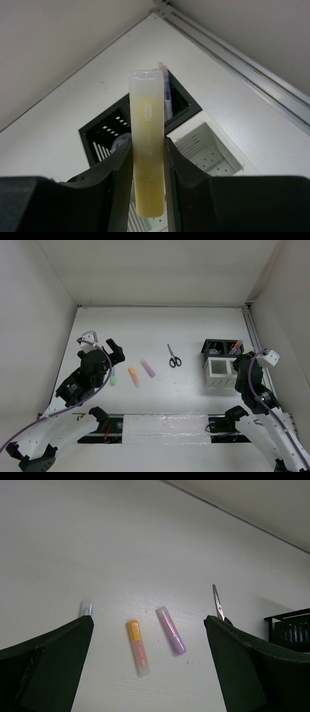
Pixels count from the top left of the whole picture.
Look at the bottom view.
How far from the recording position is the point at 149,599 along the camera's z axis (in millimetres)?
452

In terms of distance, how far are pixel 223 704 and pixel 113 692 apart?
0.265 meters

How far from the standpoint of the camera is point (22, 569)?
37.3 cm

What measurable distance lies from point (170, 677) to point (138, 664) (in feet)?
0.265

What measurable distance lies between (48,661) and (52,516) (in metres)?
0.440

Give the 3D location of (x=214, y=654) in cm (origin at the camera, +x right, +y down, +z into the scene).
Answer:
(4.0, 3.9, 13.3)

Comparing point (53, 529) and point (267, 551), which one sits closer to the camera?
point (53, 529)

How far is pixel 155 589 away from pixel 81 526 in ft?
0.752

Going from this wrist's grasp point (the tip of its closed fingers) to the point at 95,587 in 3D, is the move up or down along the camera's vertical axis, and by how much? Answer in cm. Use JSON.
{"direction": "up", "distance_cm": 4.1}

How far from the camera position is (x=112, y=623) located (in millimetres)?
405

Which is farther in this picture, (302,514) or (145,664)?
(302,514)

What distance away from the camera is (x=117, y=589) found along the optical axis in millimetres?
432

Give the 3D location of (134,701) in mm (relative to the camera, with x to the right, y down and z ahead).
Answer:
(-44, 206, 376)

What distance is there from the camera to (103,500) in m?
0.487

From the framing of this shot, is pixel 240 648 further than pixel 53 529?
No

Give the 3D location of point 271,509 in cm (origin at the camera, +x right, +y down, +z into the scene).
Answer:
(39.0, -30.3, 63.7)

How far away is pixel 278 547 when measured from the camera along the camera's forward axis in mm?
705

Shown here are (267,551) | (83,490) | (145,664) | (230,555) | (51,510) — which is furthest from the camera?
(267,551)

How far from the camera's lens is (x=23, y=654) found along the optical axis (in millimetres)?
74

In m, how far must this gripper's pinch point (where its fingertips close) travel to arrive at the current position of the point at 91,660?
0.272

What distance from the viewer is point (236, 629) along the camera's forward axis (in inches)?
4.35

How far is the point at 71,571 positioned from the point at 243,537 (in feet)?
1.850

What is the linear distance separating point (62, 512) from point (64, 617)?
0.248 m

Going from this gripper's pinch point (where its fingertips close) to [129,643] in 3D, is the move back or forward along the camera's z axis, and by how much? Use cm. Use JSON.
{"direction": "forward", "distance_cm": 25.7}

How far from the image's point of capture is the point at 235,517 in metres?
0.662

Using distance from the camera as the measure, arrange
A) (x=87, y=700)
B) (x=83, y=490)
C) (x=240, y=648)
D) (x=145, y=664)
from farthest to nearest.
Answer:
(x=83, y=490), (x=145, y=664), (x=87, y=700), (x=240, y=648)

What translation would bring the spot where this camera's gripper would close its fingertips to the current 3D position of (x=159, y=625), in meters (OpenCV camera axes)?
(0.014, 0.047, 0.294)
